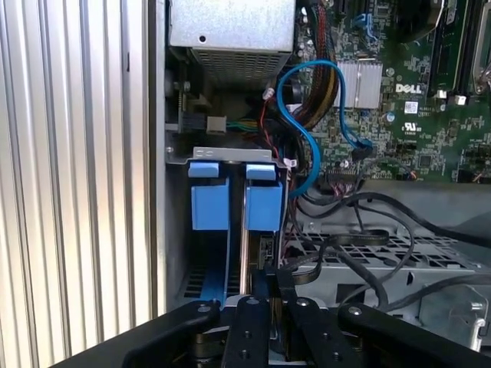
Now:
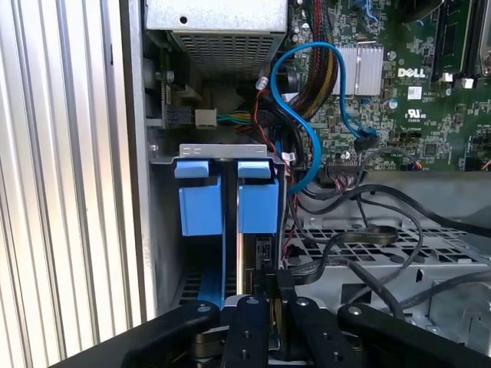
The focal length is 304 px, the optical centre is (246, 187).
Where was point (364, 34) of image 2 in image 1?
[365, 52]
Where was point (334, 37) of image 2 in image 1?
[337, 54]
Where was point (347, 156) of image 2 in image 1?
[346, 165]
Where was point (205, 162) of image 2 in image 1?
[216, 164]
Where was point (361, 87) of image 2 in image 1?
[361, 101]
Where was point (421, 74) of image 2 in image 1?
[417, 90]
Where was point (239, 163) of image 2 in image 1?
[248, 166]
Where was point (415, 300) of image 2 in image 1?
[405, 301]
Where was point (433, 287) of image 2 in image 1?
[422, 289]
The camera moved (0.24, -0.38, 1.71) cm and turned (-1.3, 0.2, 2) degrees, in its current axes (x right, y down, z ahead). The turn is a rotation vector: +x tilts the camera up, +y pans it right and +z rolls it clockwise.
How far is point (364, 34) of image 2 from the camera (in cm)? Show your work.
In image 1: (365, 52)
Lens distortion: small
Without the rotation = (365, 52) rotated by (1.3, -0.2, -2) degrees = (360, 40)
Shift in y = 40 - 34 = 6 px, too small to triangulate
Estimated depth: about 26.9 cm
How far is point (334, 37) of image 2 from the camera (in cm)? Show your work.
In image 1: (337, 54)
Lens distortion: small
Without the rotation = (337, 54) rotated by (1.3, -0.2, -2) degrees = (332, 43)
Shift in y = 43 - 37 = 6 px, too small to triangulate
Estimated depth: about 26.9 cm
